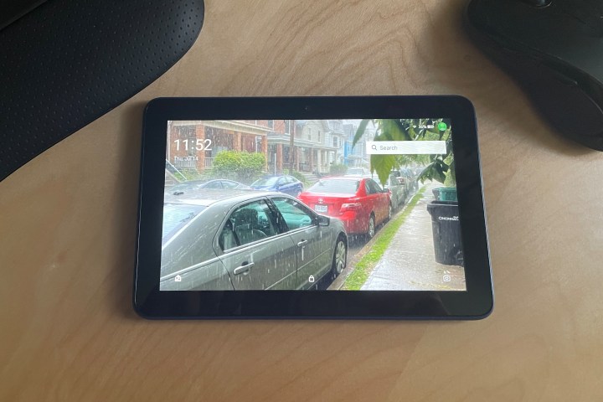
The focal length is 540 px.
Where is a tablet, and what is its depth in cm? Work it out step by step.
Location: (311, 208)
Opposite edges: (141, 206), (482, 211)
Size in pixels = √((482 − 141)² + (211 − 206)²) = 341 px
Physical size ≈ 19.8 cm
Distance = focal length × physical size ÷ size in pixels = 540 × 19.8 ÷ 341 = 31.4 cm
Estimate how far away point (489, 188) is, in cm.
33.1
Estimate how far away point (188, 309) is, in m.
0.30
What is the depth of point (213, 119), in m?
0.33
